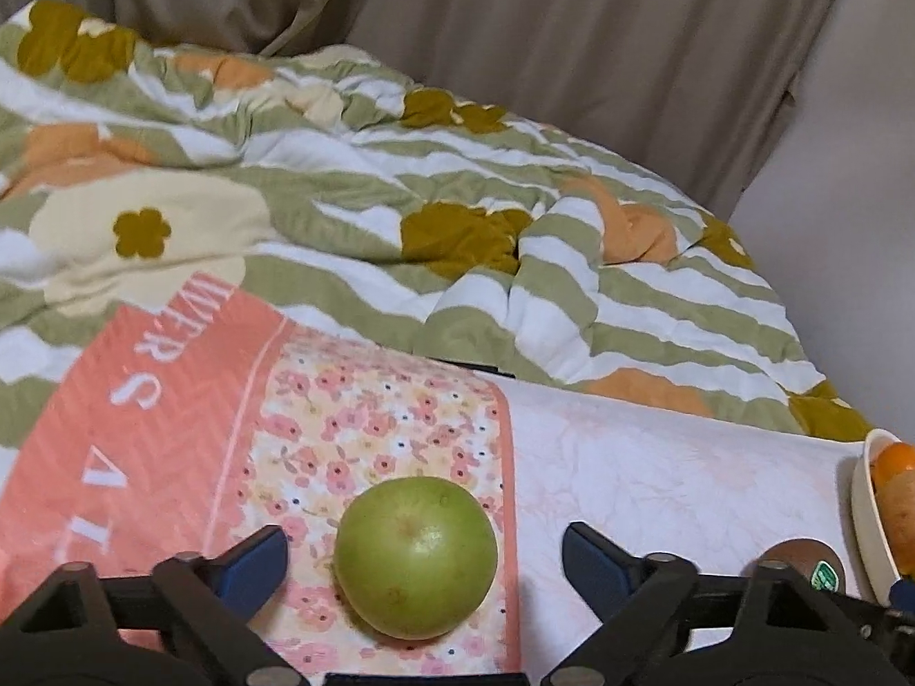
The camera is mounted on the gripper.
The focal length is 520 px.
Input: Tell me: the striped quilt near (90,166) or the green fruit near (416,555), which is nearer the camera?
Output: green fruit
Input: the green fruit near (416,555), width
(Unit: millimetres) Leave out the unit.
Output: 49
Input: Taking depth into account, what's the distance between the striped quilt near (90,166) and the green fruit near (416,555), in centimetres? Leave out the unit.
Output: 64.3
